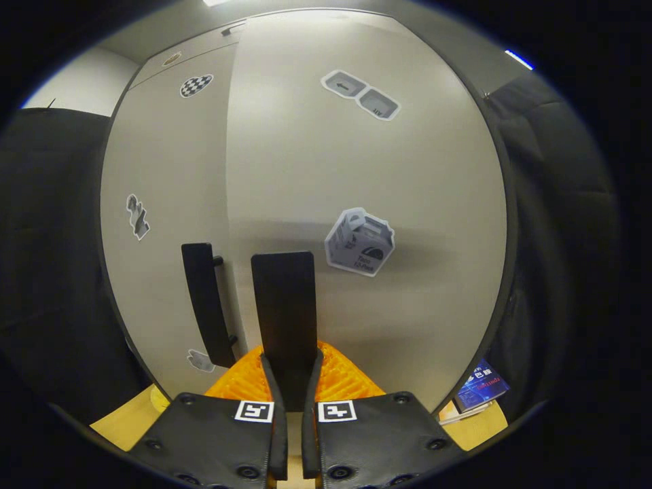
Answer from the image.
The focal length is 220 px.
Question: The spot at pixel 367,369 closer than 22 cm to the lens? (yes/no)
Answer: Yes

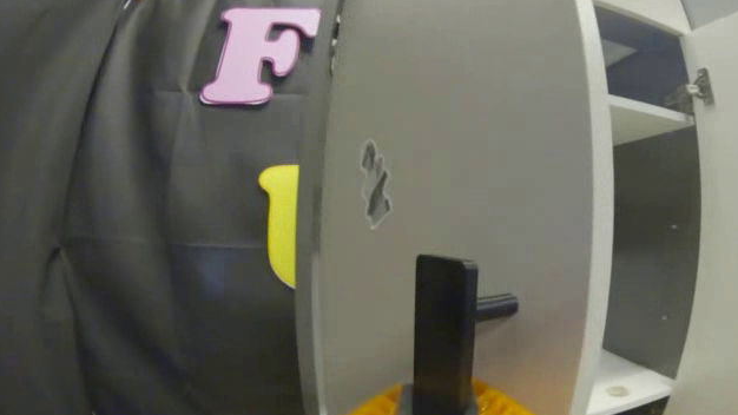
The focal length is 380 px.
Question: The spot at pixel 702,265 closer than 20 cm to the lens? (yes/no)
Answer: No

